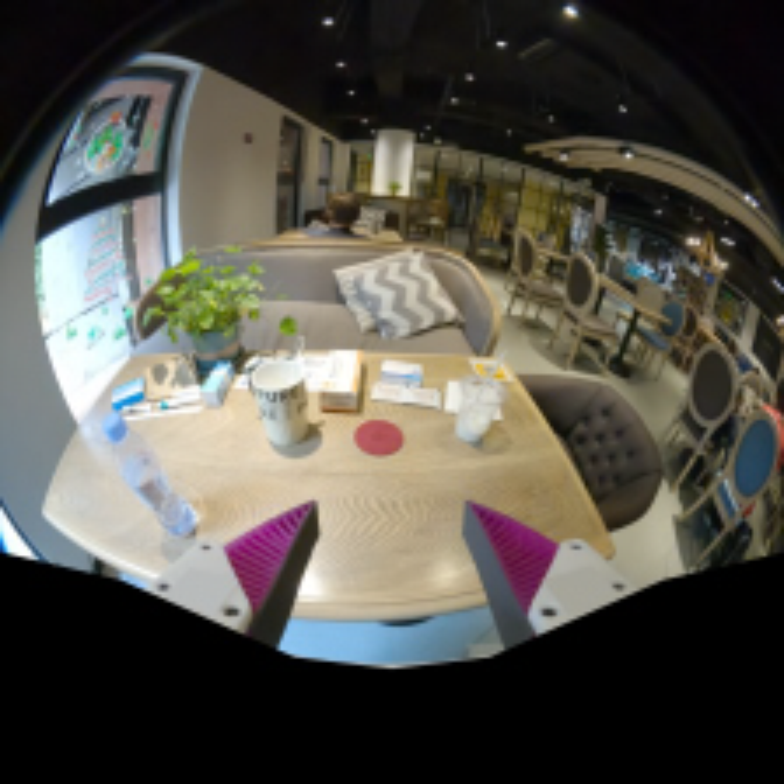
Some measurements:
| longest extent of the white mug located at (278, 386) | 13.7 cm |
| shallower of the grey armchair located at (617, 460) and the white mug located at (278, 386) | the white mug |
